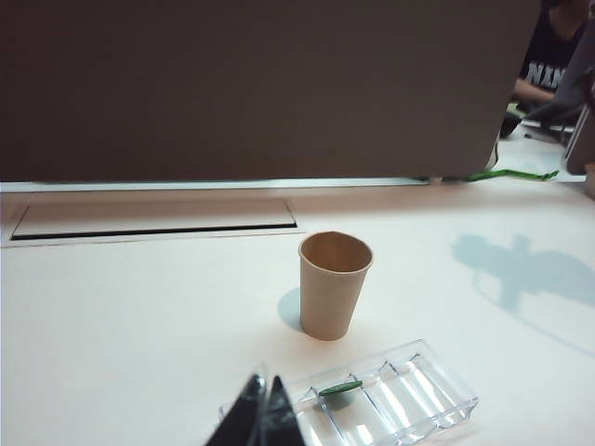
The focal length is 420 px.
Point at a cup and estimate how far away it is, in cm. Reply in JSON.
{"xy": [335, 282], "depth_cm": 38.1}
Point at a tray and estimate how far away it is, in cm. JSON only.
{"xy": [390, 400], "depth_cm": 37.1}
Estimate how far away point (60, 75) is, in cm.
54.9
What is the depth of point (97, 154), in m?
0.62
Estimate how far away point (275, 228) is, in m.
0.62
